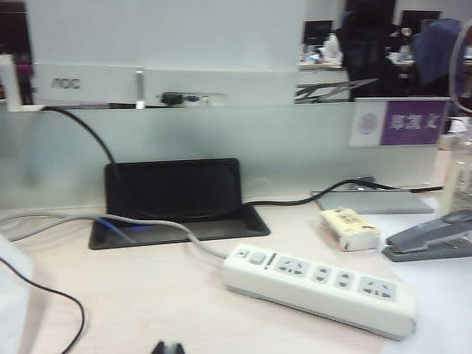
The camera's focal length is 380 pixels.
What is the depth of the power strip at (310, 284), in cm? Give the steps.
Real size ≈ 19.2 cm
Opposite edges: (226, 259), (414, 316)
Size in the image = √((414 − 226)² + (316 − 259)²) = 196 px
Distance = focal length × real size ÷ size in the image = 380 × 19.2 ÷ 196 = 37.2 cm
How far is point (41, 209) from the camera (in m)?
0.648
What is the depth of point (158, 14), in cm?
73.0
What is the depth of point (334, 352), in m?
0.358
